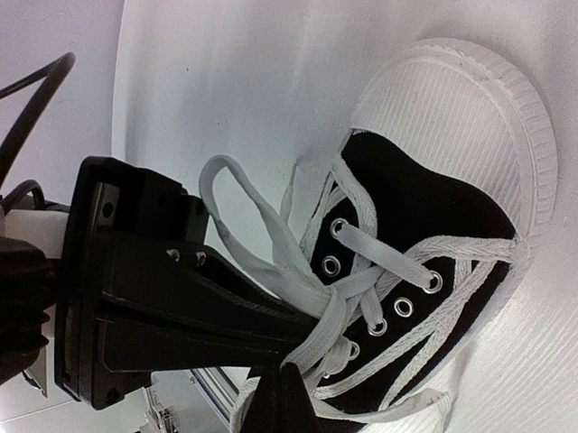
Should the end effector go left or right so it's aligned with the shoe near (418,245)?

Right.

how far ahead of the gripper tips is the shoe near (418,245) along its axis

Around 1.0 in to go.

